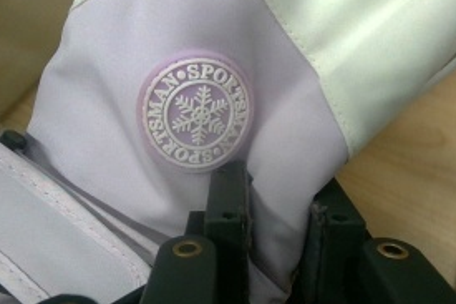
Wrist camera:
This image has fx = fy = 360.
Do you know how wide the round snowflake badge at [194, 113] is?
2.6 centimeters
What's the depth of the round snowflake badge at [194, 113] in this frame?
8.4 centimeters
